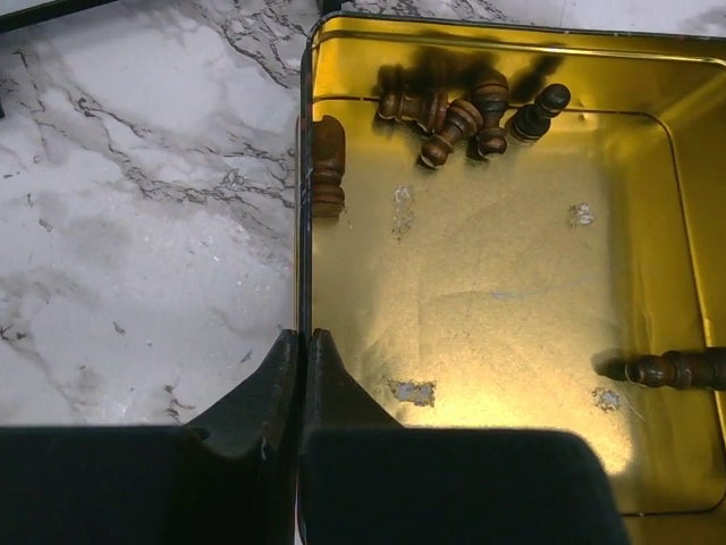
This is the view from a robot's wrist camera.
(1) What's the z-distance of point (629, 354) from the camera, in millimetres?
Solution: It's about 206 mm away.
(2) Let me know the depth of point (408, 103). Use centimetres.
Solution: About 20.1 cm from the camera.
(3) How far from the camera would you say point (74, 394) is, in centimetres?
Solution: Depth: 20.0 cm.
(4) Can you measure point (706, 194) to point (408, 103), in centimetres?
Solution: About 12.5 cm apart.
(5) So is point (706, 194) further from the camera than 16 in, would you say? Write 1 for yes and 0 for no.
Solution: 0
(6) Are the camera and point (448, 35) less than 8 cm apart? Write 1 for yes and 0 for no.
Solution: 0
